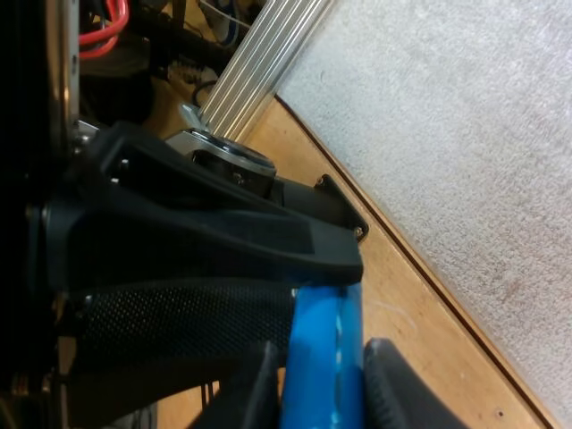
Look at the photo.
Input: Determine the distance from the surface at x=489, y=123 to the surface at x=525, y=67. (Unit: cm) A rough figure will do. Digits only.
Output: 4
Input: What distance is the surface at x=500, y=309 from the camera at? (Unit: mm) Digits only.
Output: 369
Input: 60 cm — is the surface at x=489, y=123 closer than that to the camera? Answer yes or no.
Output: yes
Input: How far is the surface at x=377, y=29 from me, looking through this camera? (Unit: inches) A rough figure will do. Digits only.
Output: 19
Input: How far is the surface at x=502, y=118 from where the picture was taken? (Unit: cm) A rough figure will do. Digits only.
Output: 39
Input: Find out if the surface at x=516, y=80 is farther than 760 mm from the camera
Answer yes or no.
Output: no
